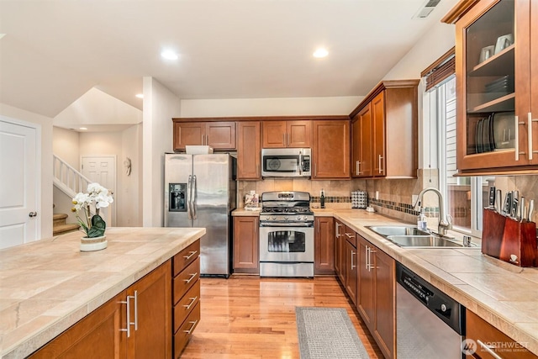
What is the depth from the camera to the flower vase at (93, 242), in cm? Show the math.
Opposite edges: (80, 244), (107, 242)
True size parallel to the image plane ≈ 16.9 cm
Size in the image = √((107 − 80)² + (244 − 242)²) = 27 px
Focal length ≈ 260 px
Distance = focal length × true size / size in the image = 260 × 16.9 / 27 = 162.7 cm
